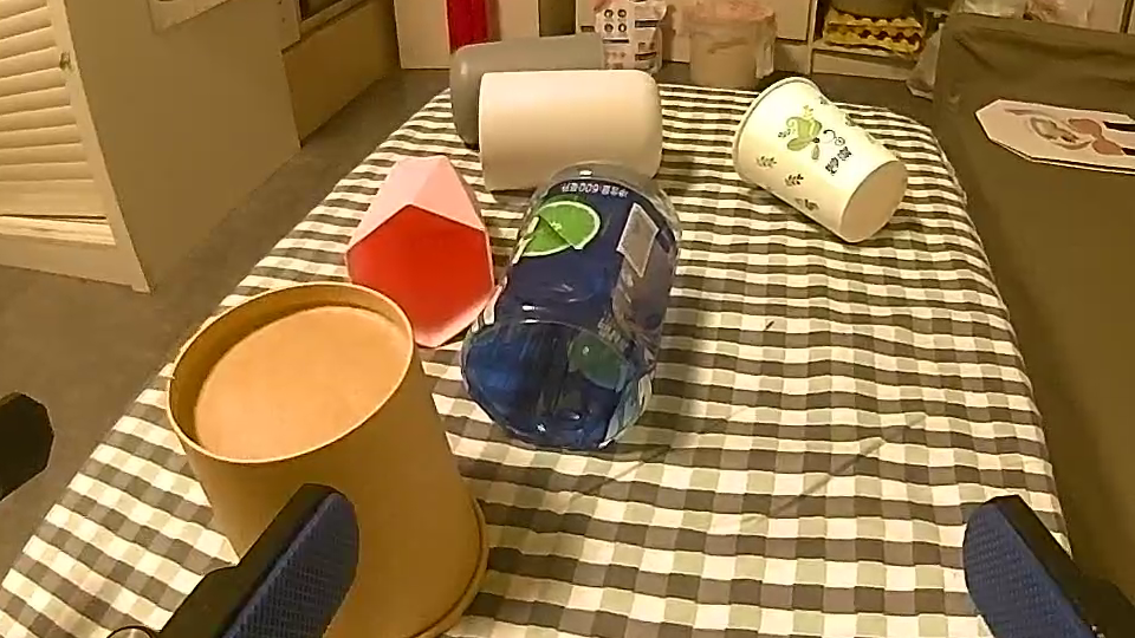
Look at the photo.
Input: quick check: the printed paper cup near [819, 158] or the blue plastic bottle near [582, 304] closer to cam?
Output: It looks like the blue plastic bottle is nearer.
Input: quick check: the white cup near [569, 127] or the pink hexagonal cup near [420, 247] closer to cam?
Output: It looks like the pink hexagonal cup is nearer.
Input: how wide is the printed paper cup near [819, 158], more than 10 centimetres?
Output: no
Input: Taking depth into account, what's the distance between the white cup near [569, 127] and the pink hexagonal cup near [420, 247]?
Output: Straight line: 13.4 centimetres.
